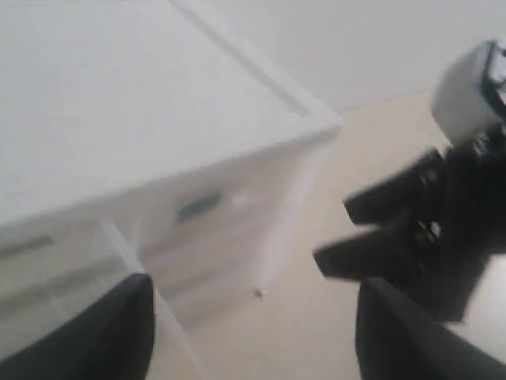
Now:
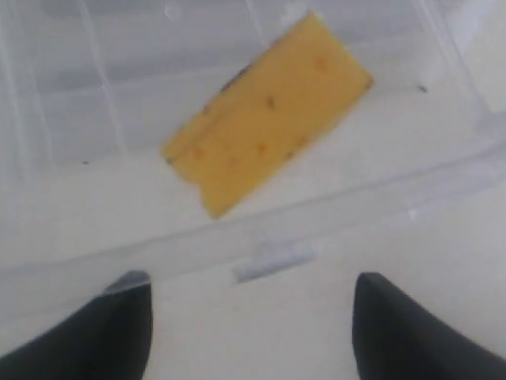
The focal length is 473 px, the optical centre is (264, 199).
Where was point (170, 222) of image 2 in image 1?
out of view
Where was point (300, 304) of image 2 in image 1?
out of view
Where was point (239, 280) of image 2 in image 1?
out of view
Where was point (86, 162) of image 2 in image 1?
out of view
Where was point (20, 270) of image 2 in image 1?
out of view
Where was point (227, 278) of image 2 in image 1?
out of view
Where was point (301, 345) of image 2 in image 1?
out of view
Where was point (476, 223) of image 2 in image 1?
out of view
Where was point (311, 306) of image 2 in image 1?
out of view
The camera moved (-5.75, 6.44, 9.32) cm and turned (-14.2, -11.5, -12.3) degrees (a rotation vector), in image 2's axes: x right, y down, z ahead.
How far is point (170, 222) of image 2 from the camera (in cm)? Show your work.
Same point in image 1: out of view, so can't triangulate
Depth by eye: about 32.9 cm
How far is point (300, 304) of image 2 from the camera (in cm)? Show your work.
Same point in image 1: out of view, so can't triangulate
Depth by eye: about 32.2 cm
